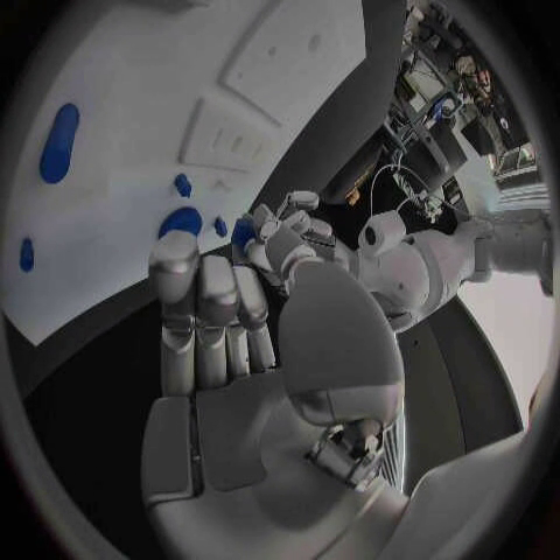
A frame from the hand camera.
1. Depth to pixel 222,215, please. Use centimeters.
23.8 cm
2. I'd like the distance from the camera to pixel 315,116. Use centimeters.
19.0 cm
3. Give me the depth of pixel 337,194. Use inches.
49.0 in
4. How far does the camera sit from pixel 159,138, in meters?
0.080 m
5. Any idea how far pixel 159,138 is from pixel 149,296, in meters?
0.250 m
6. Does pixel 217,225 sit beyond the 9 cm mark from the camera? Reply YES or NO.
YES
